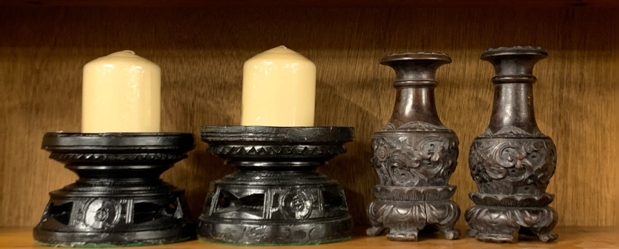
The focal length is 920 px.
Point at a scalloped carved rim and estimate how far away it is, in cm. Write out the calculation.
Pixel: (276, 150)
Edge pixels: (208, 150), (345, 150)
Size in pixels = 345 - 208 = 137 px
True size ~ 12.3 cm
Distance from the camera = focal length * true size / size in pixels = 920 * 12.3 / 137 = 82.6 cm
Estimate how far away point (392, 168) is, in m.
0.841
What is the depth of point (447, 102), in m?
0.972
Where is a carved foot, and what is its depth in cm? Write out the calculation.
Pixel: (510, 223)
Edge pixels: (467, 222), (556, 223)
Size in pixels = sqrt((556 - 467)**2 + (223 - 222)**2) = 89 px
True size ~ 8.0 cm
Distance from the camera = focal length * true size / size in pixels = 920 * 8.0 / 89 = 82.7 cm
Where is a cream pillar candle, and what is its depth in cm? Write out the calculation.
Pixel: (120, 95)
Edge pixels: (87, 132), (150, 61)
Size in pixels = sqrt((150 - 87)**2 + (132 - 61)**2) = 95 px
True size ~ 8.6 cm
Distance from the camera = focal length * true size / size in pixels = 920 * 8.6 / 95 = 83.3 cm
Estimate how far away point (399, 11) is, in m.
0.979
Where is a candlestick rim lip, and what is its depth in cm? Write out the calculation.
Pixel: (117, 141)
Edge pixels: (42, 141), (193, 141)
Size in pixels = 193 - 42 = 151 px
True size ~ 13.4 cm
Distance from the camera = focal length * true size / size in pixels = 920 * 13.4 / 151 = 81.6 cm
